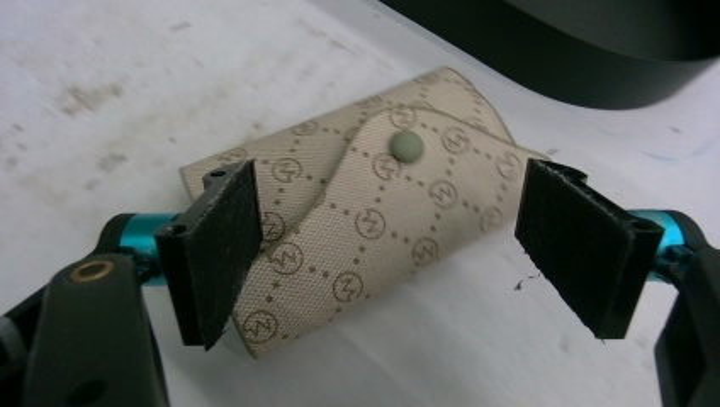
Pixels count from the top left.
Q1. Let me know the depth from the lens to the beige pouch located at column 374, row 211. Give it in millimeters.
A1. 101 mm

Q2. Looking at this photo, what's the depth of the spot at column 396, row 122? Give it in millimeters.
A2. 108 mm

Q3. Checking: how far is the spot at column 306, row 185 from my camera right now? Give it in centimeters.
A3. 10.7 cm

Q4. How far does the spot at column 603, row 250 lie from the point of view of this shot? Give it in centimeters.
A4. 7.1 cm

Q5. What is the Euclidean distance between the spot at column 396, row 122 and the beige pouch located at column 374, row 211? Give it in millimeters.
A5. 28 mm

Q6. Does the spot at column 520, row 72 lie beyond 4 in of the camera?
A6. yes

